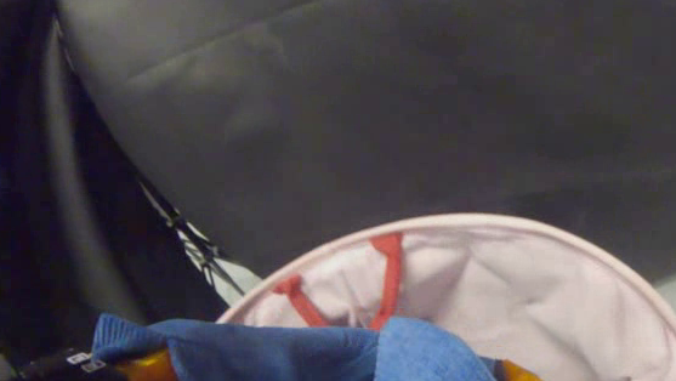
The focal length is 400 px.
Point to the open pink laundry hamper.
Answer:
(575,311)

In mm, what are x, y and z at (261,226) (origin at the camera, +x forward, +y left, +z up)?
(633, 129, -63)

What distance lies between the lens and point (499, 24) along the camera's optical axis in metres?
0.361

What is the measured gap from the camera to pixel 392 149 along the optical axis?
1.625 ft

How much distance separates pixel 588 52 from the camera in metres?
0.347

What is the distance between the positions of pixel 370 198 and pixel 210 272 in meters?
0.380

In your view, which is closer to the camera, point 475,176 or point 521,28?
point 521,28

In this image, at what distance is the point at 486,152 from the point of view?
1.530ft

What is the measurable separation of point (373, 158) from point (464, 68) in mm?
177

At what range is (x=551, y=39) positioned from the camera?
35.2 centimetres

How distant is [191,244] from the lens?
2.259 ft

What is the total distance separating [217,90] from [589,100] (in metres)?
0.476

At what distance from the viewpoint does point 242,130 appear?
525 millimetres

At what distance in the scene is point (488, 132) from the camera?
44.9cm

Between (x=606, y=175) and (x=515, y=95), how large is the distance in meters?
0.200

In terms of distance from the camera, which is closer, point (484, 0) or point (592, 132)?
point (484, 0)

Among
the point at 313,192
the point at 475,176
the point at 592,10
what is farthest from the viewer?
the point at 313,192

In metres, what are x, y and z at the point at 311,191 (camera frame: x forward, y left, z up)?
(0.567, 0.040, -0.001)
